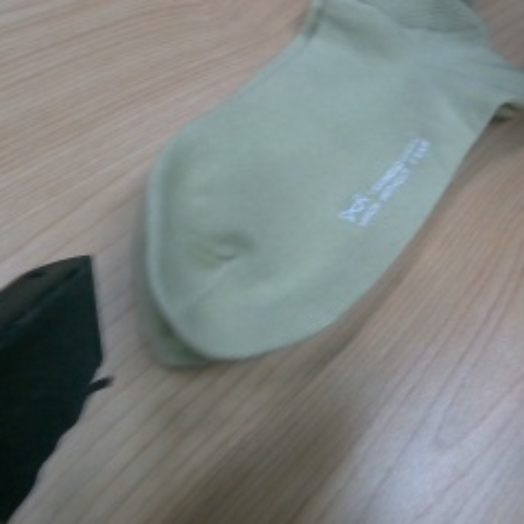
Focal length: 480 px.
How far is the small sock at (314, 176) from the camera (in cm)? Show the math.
Actual size: about 8.3 cm
Edge pixels: (236, 95), (394, 258)
Size in the image = sqrt((394 - 236)^2 + (258 - 95)^2) = 227 px
Distance = focal length * actual size / size in the image = 480 * 8.3 / 227 = 17.6 cm
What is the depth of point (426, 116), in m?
0.183
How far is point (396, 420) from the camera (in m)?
0.136
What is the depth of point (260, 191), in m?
0.156
